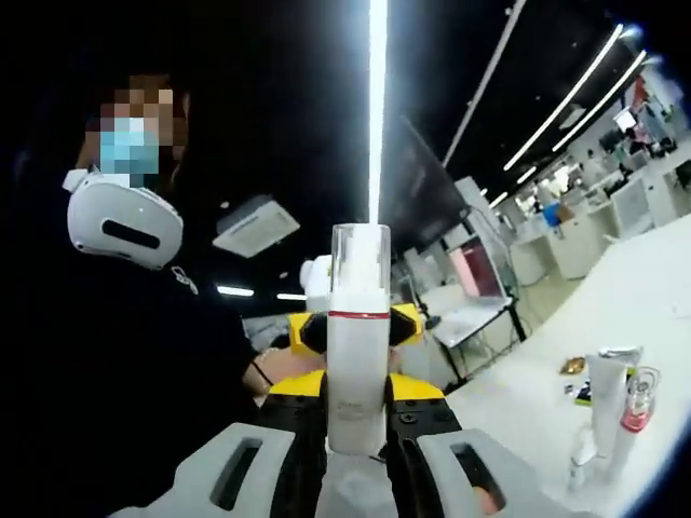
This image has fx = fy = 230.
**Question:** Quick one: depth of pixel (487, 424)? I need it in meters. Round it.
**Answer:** Roughly 0.33 meters.

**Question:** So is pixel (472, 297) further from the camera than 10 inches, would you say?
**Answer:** yes

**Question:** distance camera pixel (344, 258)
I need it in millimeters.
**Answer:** 99 millimeters, roughly.

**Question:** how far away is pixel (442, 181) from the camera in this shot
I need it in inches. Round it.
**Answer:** About 23 inches.

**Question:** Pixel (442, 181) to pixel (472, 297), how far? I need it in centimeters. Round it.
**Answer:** Just about 53 centimeters.

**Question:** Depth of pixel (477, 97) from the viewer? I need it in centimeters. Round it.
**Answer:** I'd estimate 212 centimeters.

